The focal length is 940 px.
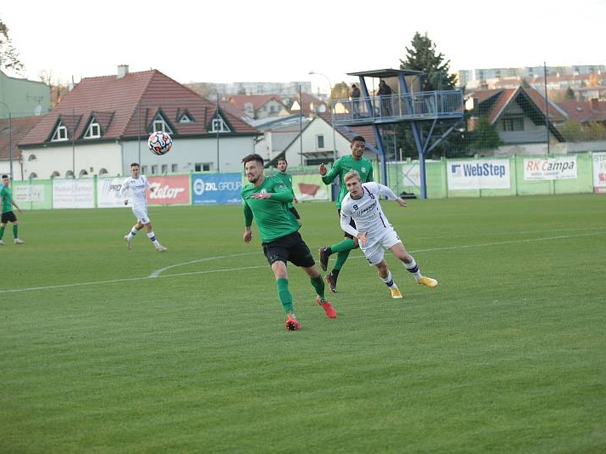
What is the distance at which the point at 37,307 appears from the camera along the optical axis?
1326 cm

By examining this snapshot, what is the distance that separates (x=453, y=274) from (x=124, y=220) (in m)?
27.1

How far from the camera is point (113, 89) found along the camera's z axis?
7834 cm

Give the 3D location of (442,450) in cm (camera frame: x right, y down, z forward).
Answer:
(83, 133, 558)

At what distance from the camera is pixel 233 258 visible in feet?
66.6

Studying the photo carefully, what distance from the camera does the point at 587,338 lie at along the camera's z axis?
8745mm

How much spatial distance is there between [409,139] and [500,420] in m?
63.6

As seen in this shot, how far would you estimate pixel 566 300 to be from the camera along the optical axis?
1134 centimetres

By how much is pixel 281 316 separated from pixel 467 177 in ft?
134

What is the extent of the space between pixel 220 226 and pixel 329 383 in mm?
25628

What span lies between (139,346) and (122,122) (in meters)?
65.8

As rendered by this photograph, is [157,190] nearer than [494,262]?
No

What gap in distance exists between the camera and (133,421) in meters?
6.55

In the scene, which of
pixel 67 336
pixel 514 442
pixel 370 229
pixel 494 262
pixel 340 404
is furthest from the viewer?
pixel 494 262

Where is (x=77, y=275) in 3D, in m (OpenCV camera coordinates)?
(-4.32, 0.92, 17.98)

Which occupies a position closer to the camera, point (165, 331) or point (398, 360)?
point (398, 360)

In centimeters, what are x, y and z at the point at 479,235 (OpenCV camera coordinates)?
(432, 22, 2299)

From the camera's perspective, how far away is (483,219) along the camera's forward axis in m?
29.6

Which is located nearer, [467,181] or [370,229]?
[370,229]

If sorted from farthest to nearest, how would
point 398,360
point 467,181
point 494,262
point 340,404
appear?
point 467,181
point 494,262
point 398,360
point 340,404

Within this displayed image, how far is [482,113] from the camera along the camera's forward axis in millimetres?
77473

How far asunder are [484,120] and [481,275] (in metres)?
58.6

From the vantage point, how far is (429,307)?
37.7 ft
